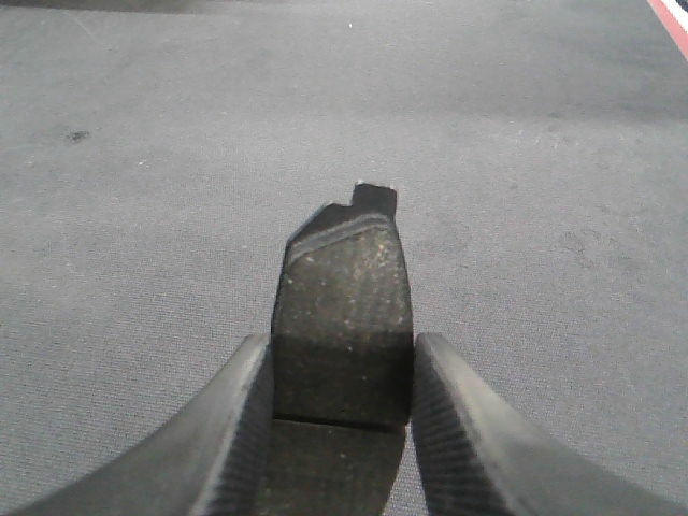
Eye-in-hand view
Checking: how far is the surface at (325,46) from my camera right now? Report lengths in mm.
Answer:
Approximately 754 millimetres
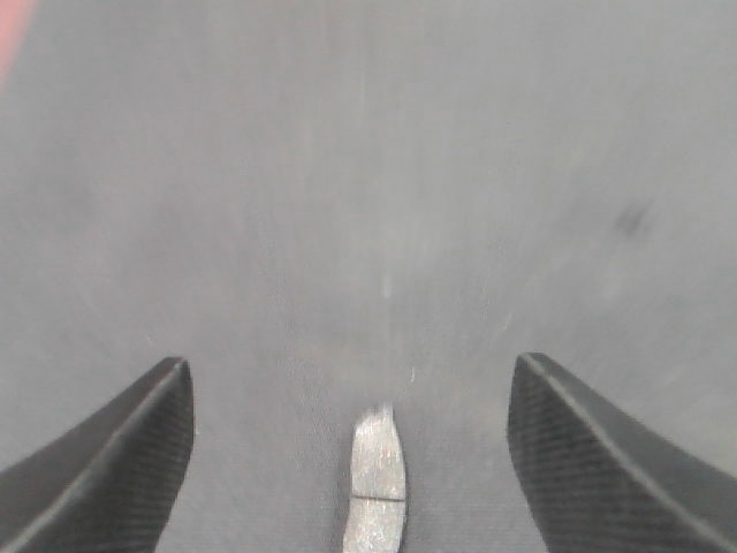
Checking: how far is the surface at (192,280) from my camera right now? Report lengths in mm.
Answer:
Approximately 427 millimetres
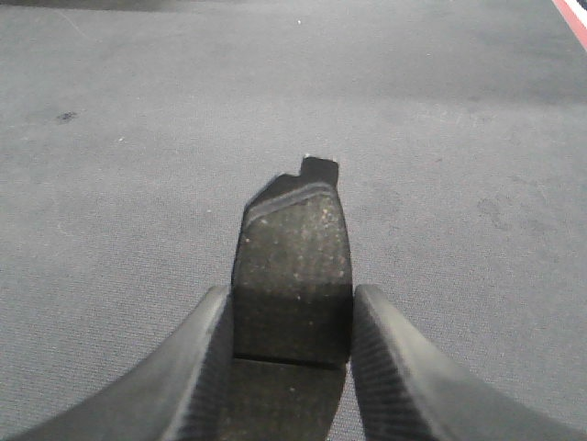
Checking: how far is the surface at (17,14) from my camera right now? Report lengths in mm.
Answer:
Approximately 876 millimetres
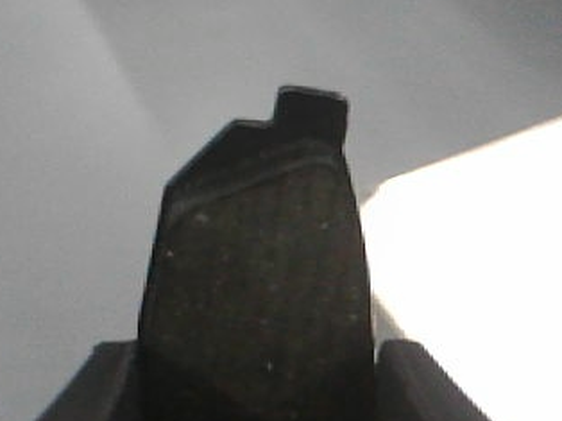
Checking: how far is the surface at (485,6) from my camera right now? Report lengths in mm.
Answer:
Approximately 2105 millimetres
